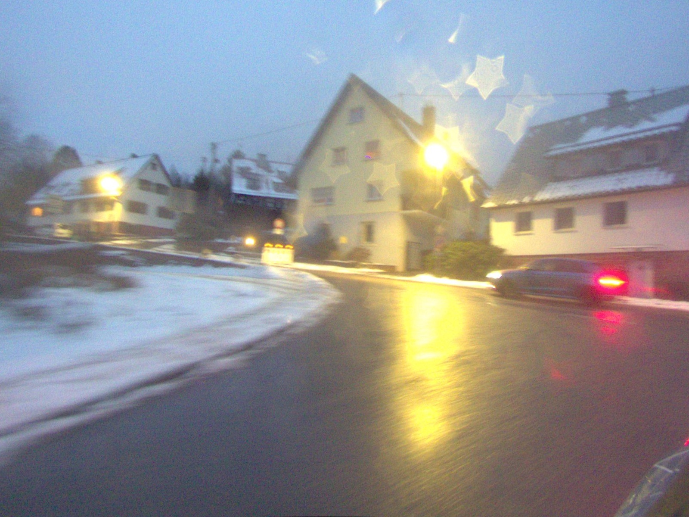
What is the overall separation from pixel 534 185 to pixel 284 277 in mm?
14339

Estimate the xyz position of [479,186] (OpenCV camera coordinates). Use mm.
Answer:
(10826, -5557, 34983)

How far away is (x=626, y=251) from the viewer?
18.7 m

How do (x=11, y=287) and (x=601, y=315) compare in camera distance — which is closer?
(x=11, y=287)

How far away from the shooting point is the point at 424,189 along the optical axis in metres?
31.5

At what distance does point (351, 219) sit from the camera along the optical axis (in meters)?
30.2

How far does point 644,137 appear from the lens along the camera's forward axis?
18.9m

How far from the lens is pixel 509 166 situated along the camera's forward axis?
24800 millimetres

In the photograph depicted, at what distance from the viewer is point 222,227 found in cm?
4943

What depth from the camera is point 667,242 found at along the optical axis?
17643 mm

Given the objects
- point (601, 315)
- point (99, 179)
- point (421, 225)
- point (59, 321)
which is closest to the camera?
point (59, 321)

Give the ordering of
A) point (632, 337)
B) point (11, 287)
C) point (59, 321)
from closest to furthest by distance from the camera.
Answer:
point (59, 321) → point (11, 287) → point (632, 337)

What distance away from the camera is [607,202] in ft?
63.7

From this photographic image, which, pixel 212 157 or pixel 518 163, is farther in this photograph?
pixel 518 163

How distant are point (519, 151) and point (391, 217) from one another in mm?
8484

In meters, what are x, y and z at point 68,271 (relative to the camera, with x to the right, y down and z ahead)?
(-5.16, 0.23, 7.76)

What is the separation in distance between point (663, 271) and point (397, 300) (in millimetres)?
12972

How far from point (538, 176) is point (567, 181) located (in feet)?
6.26

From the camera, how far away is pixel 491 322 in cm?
877

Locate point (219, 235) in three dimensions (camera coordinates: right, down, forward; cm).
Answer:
(-1437, -257, 4862)

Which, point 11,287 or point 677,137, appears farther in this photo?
point 677,137

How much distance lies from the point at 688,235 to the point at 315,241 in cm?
1983

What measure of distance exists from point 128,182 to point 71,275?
4588 cm
